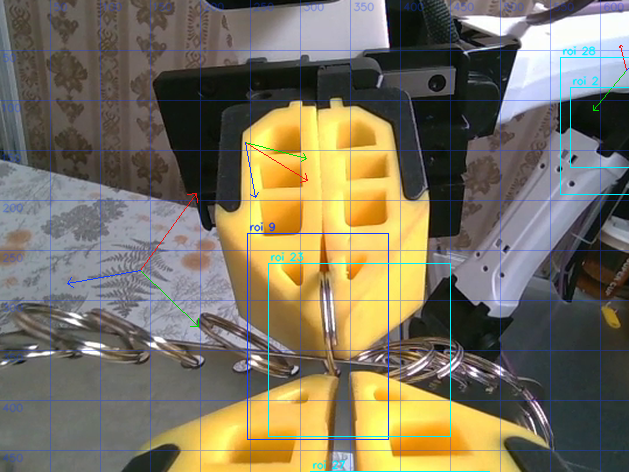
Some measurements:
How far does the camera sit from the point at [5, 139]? 81.6cm
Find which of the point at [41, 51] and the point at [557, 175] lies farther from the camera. the point at [41, 51]
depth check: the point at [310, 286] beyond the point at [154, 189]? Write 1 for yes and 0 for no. 0
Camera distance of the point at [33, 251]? 62.2cm
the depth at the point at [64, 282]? 58.6cm
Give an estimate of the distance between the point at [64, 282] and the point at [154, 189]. 30.6cm
